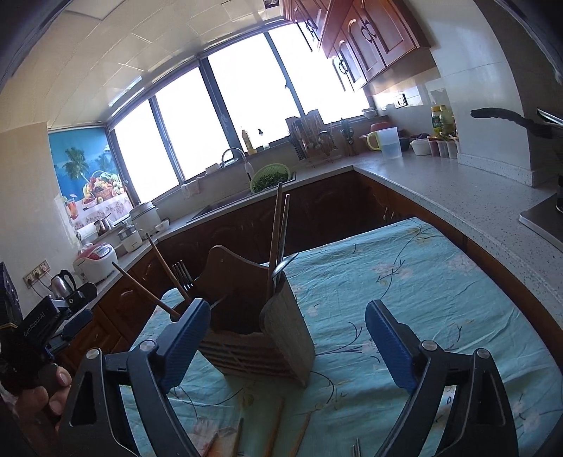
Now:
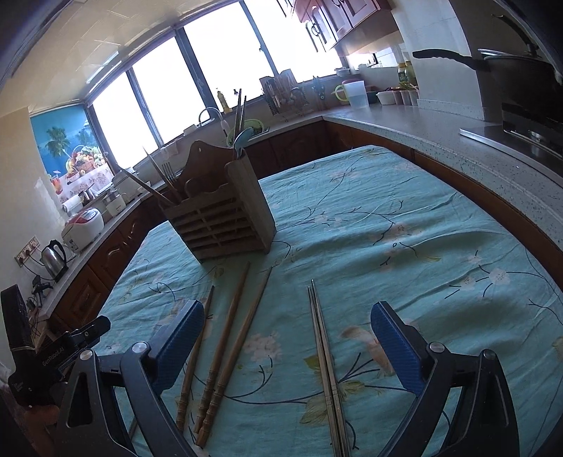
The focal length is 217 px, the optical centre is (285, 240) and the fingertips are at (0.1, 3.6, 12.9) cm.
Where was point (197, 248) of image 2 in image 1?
[220, 366]
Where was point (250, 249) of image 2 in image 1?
[284, 381]
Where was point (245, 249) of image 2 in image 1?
[279, 380]
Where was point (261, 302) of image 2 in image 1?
[299, 453]
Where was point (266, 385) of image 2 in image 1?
out of view
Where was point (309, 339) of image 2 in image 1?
out of view
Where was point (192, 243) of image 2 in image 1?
[214, 361]
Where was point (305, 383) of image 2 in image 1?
out of view
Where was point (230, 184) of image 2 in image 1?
[267, 336]
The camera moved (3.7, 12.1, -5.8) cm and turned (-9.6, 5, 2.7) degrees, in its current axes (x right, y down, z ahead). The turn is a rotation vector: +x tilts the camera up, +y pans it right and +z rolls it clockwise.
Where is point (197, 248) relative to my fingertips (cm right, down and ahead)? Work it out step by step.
Same point in image 1: (220, 366)
Lens distortion: too large to triangulate
Depth by eye ≈ 32.9 cm
Right of the camera ≈ -14.3 cm
Down from the camera ≈ 1.3 cm
From the fingertips = (right, down, depth) - fingertips = (-14.3, 1.3, 32.9) - (0.1, 3.6, 12.9) = (-14.4, -2.3, 20.0) cm
Would the fingertips close on that exact spot? no
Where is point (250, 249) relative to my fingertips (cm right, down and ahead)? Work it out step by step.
Same point in image 1: (284, 381)
Lens distortion: too large to triangulate
Depth by eye ≈ 30.3 cm
Right of the camera ≈ -5.1 cm
Down from the camera ≈ 1.2 cm
From the fingertips = (right, down, depth) - fingertips = (-5.1, 1.2, 30.3) - (0.1, 3.6, 12.9) = (-5.2, -2.4, 17.4) cm
Would the fingertips close on that exact spot? no
